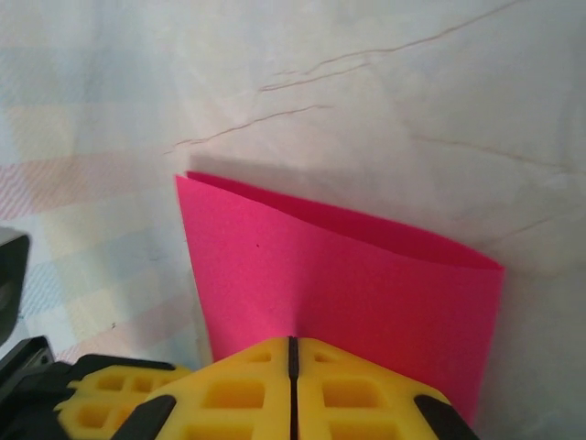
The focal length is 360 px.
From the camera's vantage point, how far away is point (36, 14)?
0.554 feet

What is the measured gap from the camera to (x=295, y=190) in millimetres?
89

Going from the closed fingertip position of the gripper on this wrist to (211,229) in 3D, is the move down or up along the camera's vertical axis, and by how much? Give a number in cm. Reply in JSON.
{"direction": "up", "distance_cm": 3.2}

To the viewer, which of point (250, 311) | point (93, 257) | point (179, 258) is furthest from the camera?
point (93, 257)

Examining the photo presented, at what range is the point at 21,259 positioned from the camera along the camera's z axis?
119 mm

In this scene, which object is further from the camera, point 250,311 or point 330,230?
point 250,311

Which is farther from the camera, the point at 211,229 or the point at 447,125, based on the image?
the point at 211,229

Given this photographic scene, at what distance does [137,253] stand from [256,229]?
0.097m

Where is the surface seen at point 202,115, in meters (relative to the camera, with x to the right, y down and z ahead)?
(-0.025, -0.031, 0.105)

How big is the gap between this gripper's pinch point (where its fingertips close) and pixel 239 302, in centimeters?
2.9

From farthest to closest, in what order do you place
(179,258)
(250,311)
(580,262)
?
(179,258) → (250,311) → (580,262)

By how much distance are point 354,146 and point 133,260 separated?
14.0 centimetres

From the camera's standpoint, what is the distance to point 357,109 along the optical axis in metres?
0.071

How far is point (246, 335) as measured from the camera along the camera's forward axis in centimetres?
11.6

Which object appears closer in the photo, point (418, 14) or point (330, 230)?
point (418, 14)

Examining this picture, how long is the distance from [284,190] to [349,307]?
0.033 metres

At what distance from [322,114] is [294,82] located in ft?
0.033

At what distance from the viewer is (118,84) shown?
0.442 feet

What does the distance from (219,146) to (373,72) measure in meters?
0.052

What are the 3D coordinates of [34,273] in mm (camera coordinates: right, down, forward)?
(-271, 56, 380)

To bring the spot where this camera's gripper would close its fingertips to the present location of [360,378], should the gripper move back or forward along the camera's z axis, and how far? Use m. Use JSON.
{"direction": "back", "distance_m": 0.023}

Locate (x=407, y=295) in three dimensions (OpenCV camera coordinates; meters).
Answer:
(0.023, 0.014, 0.070)

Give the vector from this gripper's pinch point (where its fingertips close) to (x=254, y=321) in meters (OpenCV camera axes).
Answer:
(-0.012, -0.004, 0.018)

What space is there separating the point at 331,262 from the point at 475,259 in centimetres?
3.0

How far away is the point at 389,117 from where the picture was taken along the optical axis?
67mm

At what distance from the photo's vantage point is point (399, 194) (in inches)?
2.77

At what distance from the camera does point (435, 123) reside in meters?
0.062
